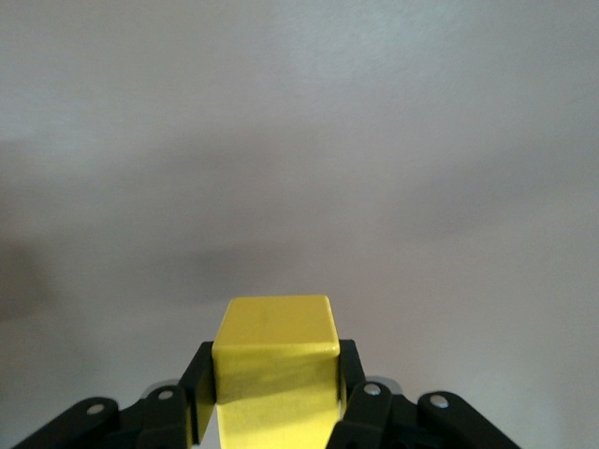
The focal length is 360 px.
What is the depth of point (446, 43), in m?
0.30
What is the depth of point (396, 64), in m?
0.30
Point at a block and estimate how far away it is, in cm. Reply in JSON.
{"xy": [276, 360], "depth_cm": 13.4}
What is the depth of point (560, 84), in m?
0.32
